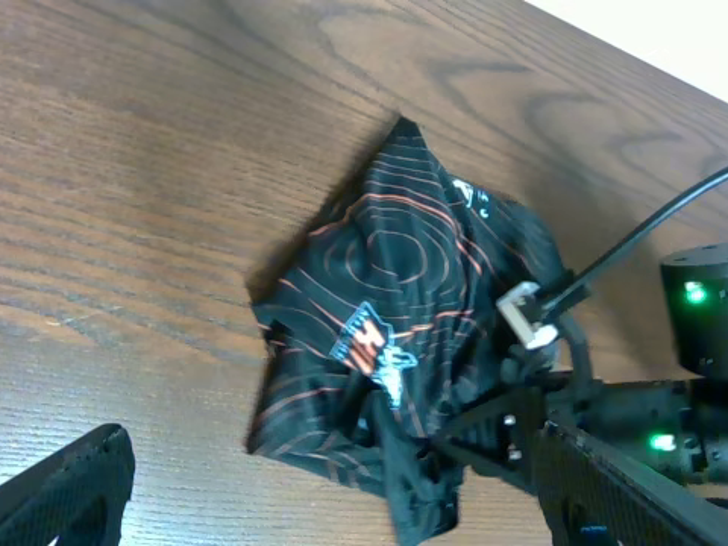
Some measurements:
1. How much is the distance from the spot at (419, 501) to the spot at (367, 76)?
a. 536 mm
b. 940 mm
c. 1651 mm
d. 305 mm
d. 305 mm
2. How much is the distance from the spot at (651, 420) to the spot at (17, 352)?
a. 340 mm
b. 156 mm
a. 340 mm
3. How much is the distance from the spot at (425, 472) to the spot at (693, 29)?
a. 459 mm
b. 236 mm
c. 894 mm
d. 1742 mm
a. 459 mm
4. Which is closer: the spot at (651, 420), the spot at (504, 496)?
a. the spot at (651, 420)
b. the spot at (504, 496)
a. the spot at (651, 420)
